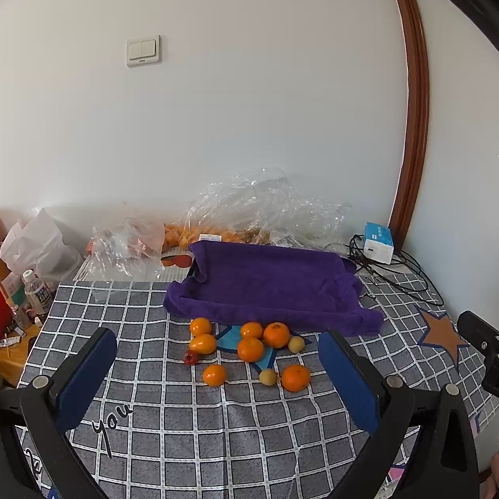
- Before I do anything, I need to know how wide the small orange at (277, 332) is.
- About 0.041 meters
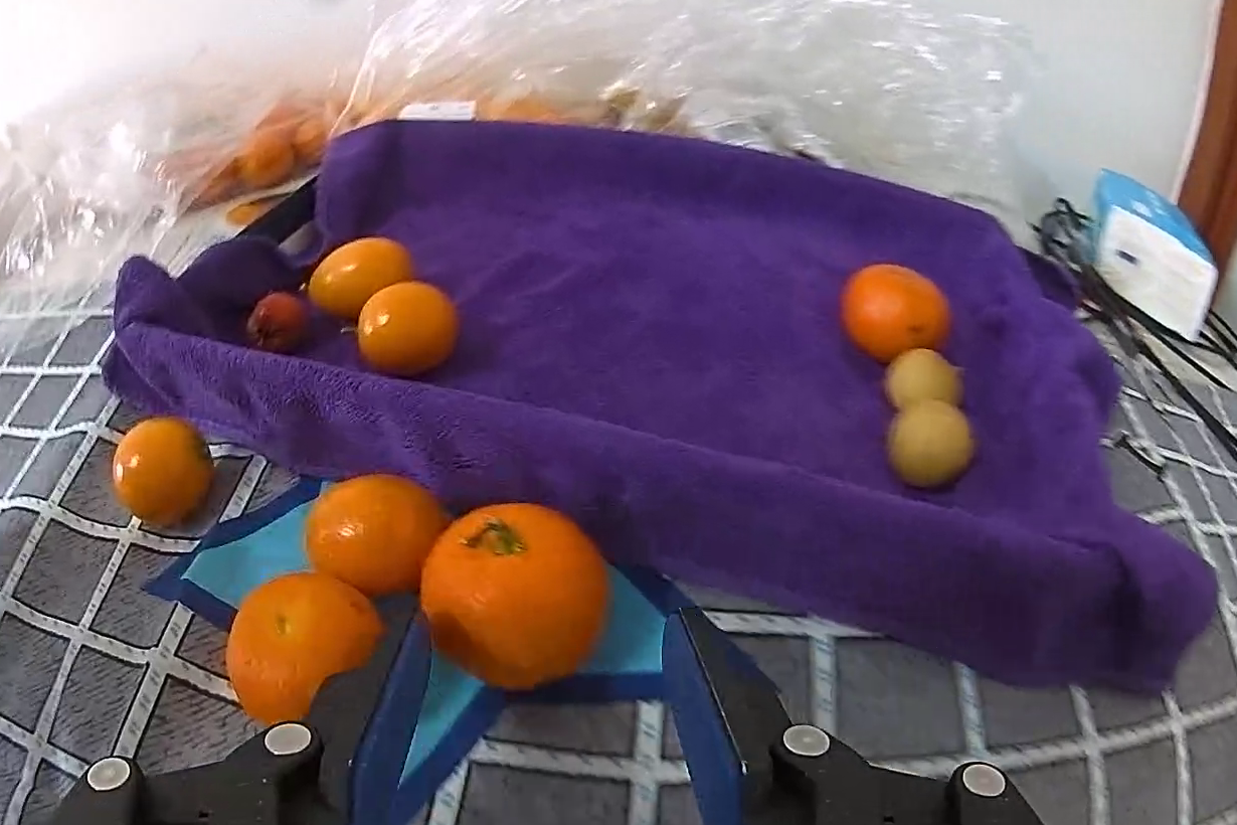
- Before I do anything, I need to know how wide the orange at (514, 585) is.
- About 0.040 meters
